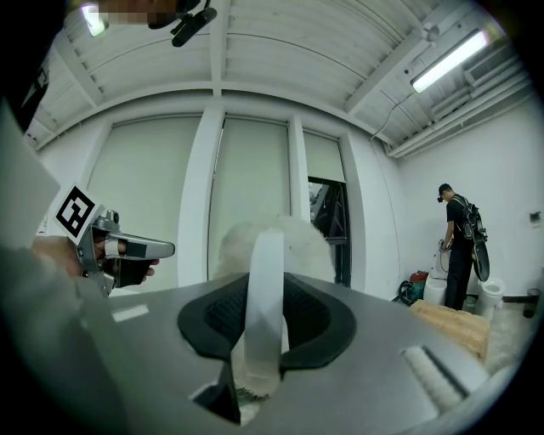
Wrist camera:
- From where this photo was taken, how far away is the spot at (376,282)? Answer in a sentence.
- The camera is separated from the spot at (376,282) by 4.2 ft.
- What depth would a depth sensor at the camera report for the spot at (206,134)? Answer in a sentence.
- The camera sees the spot at (206,134) at a depth of 3.5 ft.
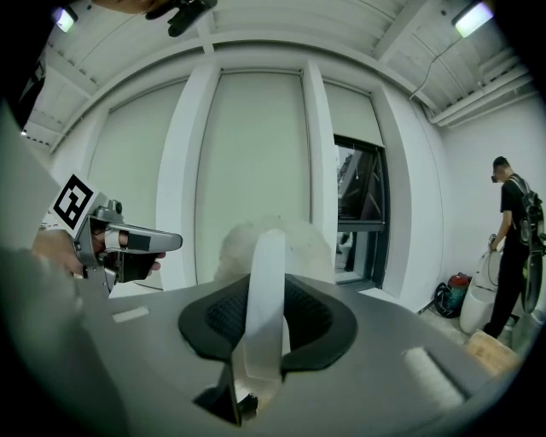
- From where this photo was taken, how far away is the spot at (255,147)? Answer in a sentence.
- The camera is separated from the spot at (255,147) by 2.8 ft.
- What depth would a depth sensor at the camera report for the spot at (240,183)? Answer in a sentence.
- The camera sees the spot at (240,183) at a depth of 2.8 ft.
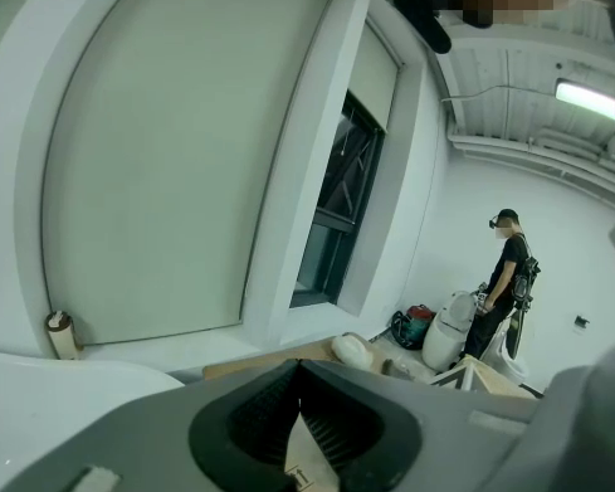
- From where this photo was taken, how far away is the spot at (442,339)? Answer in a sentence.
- The camera is separated from the spot at (442,339) by 5.4 ft.
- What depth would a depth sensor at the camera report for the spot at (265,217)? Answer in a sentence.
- The camera sees the spot at (265,217) at a depth of 2.6 ft.
